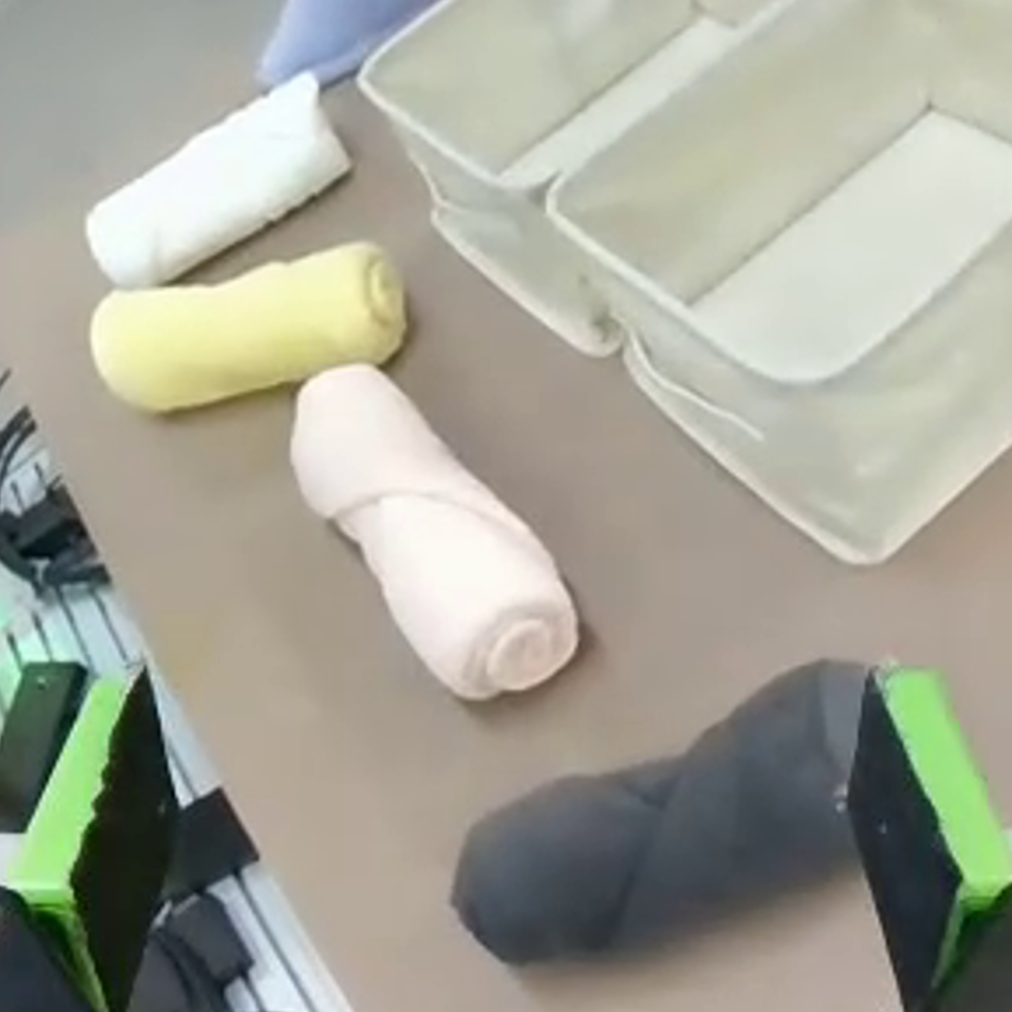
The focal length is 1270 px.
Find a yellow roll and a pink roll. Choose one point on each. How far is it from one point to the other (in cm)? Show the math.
Yellow roll: at (176, 348), depth ≈ 83.7 cm
Pink roll: at (470, 583), depth ≈ 60.2 cm
Gap across the image ≈ 23.1 cm
Depth gap = 83.7 − 60.2 = 23.5 cm
Straight-line distance = √(gap across the image² + depth gap²) = √(23.1² + 23.5²) = 33.0 cm
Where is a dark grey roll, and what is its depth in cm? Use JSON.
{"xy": [611, 863], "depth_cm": 48.7}
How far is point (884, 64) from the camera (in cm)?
73.9
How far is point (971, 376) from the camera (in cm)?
56.4
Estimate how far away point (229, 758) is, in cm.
68.7
